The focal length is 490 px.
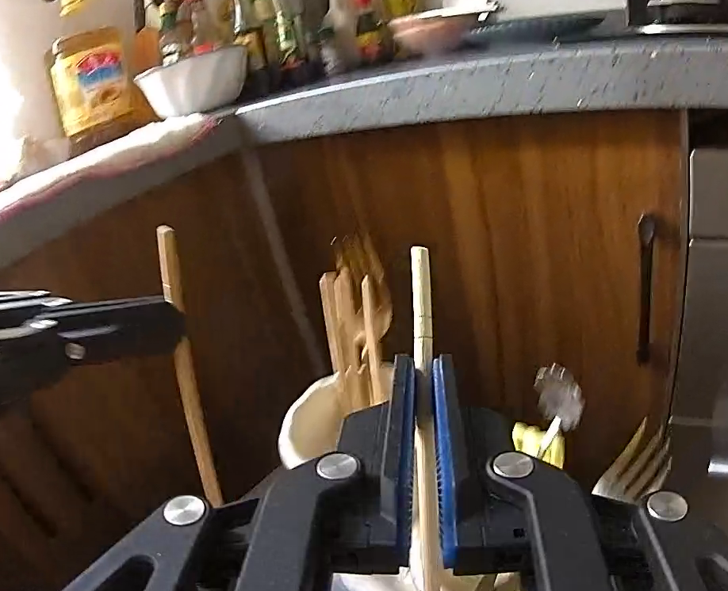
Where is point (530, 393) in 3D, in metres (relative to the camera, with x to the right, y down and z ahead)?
(0.184, 0.112, 0.518)

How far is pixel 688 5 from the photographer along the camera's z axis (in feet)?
1.387

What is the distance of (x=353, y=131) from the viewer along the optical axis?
0.471 meters

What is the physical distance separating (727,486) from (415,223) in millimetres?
480

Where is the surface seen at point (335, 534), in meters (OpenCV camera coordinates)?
(-0.005, 0.039, 0.073)

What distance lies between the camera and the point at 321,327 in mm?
666

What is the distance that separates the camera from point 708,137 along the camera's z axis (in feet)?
0.969

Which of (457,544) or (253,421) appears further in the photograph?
(253,421)

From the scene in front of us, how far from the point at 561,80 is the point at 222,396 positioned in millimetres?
497

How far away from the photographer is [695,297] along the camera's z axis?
35.5cm

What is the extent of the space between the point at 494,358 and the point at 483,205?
7.13 inches

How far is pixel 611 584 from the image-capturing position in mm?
51

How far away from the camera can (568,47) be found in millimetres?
321

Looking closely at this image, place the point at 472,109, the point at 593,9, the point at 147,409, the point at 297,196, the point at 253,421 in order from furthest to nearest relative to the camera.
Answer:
1. the point at 593,9
2. the point at 253,421
3. the point at 297,196
4. the point at 147,409
5. the point at 472,109

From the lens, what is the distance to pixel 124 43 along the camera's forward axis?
788mm

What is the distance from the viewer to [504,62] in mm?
325

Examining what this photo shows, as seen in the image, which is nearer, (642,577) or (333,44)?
(642,577)

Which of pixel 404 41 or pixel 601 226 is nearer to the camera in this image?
pixel 601 226

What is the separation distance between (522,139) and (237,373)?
0.425 meters

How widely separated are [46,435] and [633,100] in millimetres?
579

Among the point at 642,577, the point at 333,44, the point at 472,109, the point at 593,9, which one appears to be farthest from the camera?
the point at 333,44

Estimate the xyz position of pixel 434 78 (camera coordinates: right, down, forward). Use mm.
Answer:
(55, -176, 365)

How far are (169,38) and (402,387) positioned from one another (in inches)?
35.31
